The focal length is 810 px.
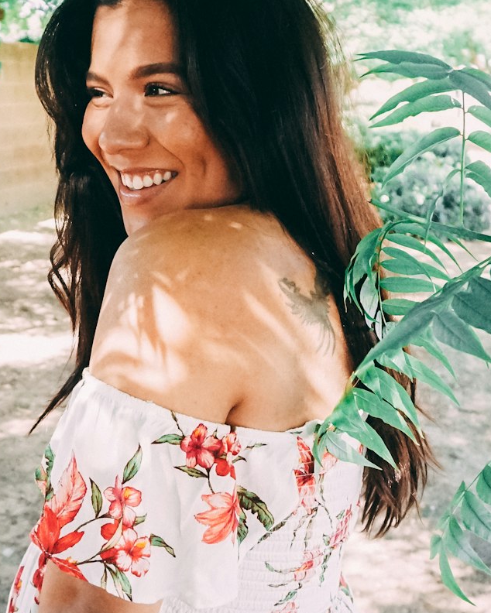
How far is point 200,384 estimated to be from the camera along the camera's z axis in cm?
113

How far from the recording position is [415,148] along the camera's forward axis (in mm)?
742

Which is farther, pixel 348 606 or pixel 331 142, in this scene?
pixel 348 606

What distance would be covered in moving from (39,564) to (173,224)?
0.69 m

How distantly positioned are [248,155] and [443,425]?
4.37 m

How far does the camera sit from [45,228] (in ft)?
36.6

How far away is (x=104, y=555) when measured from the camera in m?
1.15

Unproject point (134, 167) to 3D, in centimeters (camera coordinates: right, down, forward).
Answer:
(-20, -25, 141)

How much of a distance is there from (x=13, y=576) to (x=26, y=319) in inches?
151

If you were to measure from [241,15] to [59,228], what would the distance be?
0.99m

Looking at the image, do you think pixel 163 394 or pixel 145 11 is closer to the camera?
pixel 163 394

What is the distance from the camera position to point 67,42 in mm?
1816

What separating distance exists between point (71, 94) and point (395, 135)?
33.7 feet

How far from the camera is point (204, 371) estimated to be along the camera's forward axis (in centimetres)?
113

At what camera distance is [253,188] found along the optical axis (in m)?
1.37

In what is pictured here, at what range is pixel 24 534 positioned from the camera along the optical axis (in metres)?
3.98

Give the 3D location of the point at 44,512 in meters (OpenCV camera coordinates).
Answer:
(-0.29, 0.30, 1.20)

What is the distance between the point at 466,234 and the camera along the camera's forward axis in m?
0.67

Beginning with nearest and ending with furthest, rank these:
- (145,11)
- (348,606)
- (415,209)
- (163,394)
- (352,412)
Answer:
(352,412), (163,394), (145,11), (348,606), (415,209)

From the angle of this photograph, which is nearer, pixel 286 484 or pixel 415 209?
pixel 286 484

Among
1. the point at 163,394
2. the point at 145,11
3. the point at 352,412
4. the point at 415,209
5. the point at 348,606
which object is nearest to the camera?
the point at 352,412

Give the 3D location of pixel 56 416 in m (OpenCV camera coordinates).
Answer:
(-1.24, 0.72, 5.37)

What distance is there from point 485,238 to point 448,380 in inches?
230
